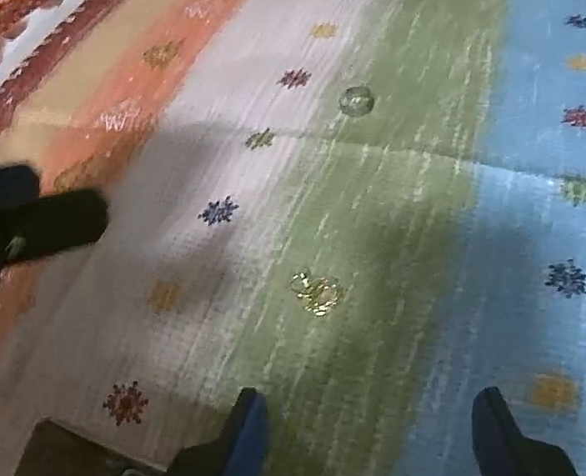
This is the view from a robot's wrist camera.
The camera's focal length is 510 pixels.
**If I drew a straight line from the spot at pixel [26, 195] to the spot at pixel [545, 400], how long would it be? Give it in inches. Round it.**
9 inches or so.

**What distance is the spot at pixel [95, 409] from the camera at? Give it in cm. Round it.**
The camera is 24 centimeters from the spot at pixel [95, 409].

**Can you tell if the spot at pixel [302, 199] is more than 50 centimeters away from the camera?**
no

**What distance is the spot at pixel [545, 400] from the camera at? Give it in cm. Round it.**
Roughly 19 centimeters.

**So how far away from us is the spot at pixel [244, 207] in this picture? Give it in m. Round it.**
0.29 meters, roughly.

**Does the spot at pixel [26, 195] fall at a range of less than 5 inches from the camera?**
no

